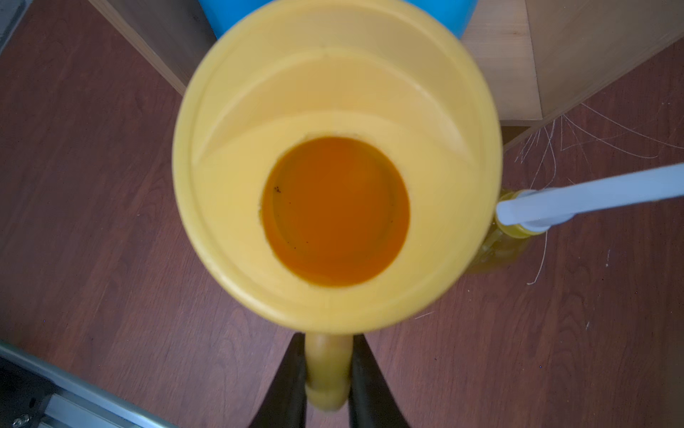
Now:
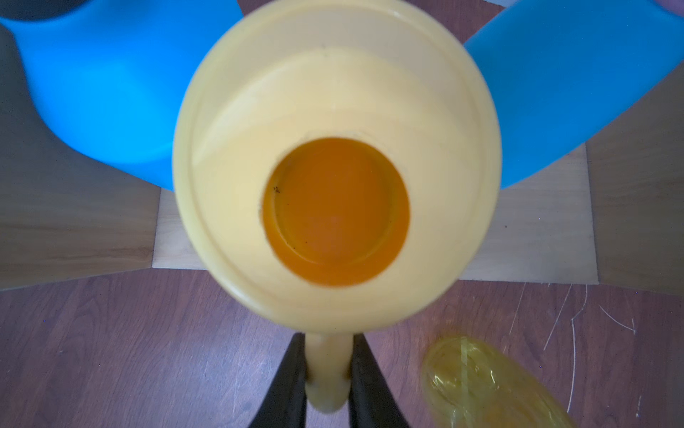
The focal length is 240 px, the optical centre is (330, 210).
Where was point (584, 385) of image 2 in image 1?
[557, 240]
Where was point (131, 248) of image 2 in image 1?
hidden
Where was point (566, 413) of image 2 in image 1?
[542, 263]
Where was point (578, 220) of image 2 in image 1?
[525, 76]
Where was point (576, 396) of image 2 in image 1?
[550, 249]
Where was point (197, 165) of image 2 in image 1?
moved
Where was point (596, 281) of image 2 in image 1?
[541, 117]
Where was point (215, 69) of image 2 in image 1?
moved
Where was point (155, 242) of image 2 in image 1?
hidden
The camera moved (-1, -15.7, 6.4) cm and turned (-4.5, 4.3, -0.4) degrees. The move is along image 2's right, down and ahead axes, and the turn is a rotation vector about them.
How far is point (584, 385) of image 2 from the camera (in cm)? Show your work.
Match in image 1: (557, 240)
Lens distortion: small, but non-square pixels can throw off triangulation
Estimated depth: about 24.9 cm
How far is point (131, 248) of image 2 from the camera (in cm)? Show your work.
Match in image 1: hidden, so can't triangulate
Estimated depth: about 16.6 cm
